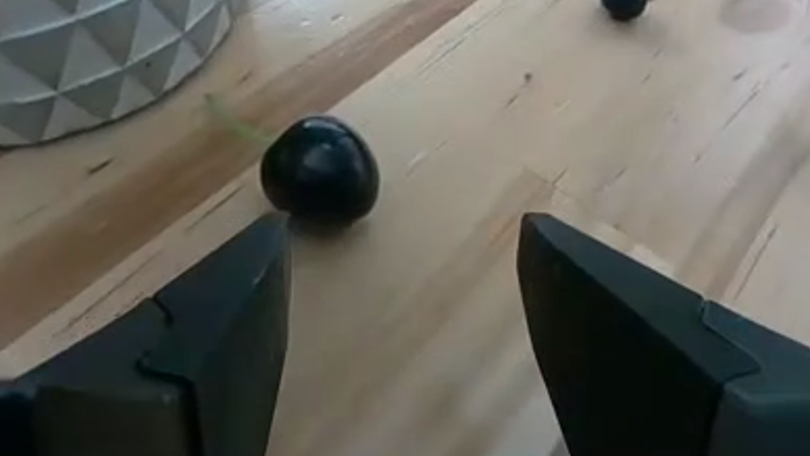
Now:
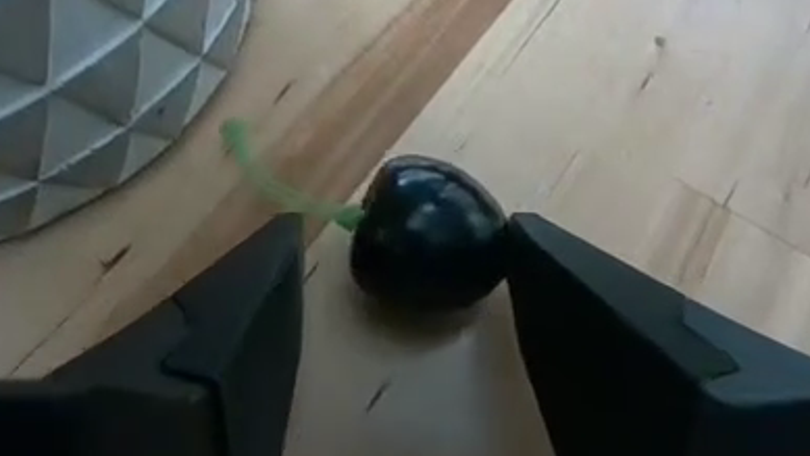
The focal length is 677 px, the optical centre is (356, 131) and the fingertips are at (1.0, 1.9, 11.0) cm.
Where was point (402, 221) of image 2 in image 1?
[303, 151]
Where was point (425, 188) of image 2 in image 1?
[326, 133]
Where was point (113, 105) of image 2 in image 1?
[116, 45]
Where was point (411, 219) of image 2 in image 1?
[311, 151]
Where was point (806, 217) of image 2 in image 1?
[612, 199]
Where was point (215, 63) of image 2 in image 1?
[193, 44]
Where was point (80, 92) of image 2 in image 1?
[96, 28]
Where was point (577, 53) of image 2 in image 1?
[465, 77]
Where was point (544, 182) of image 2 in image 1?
[422, 152]
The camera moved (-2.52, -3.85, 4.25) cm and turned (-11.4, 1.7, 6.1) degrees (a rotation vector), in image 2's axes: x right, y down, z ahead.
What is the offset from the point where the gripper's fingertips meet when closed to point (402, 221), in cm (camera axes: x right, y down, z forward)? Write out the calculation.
Match in image 1: (303, 151)
Lens distortion: small
Corrected for the turn = (303, 151) rotated by (11.4, -1.7, -6.1) degrees = (277, 22)
Disparity in y = 22 - 221 = -199 px
Pixels from centre = 22 - 131 = -109 px
Depth = (focal length · move down - pixels from centre · move ahead) / disparity = (677 · (-3.85) - (-109) · 4.25) / (-199) = (-2606.45 - (-463.25)) / (-199) = -2143.2 / (-199) = 10.8 cm
Right of the camera = (x - centre x) · depth / focal length = (402 - 356) · 10.8 / 677 = 0.7 cm
Down from the camera = (y - centre y) · depth / focal length = (221 - 131) · 10.8 / 677 = 1.4 cm
From the fingertips = (right, down, depth) - fingertips = (0.7, 1.4, 10.8) - (1.0, 1.9, 11.0) = (-0.3, -0.5, -0.2) cm
Is that point where the fingertips would close? yes
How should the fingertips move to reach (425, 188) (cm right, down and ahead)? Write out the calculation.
Match in image 1: (326, 133)
Lens distortion: small
Corrected for the turn = (326, 133) rotated by (11.4, -1.7, -6.1) degrees = (298, 1)
Disparity in y = 1 - 188 = -187 px
Pixels from centre = 1 - 131 = -130 px
Depth = (focal length · move down - pixels from centre · move ahead) / disparity = (677 · (-3.85) - (-130) · 4.25) / (-187) = (-2606.45 - (-552.5)) / (-187) = -2053.95 / (-187) = 11.0 cm
Right of the camera = (x - centre x) · depth / focal length = (425 - 356) · 11.0 / 677 = 1.1 cm
Down from the camera = (y - centre y) · depth / focal length = (188 - 131) · 11.0 / 677 = 0.9 cm
From the fingertips = (right, down, depth) - fingertips = (1.1, 0.9, 11.0) - (1.0, 1.9, 11.0) = (0.1, -1.0, 0.0) cm
Is that point where the fingertips would close? yes
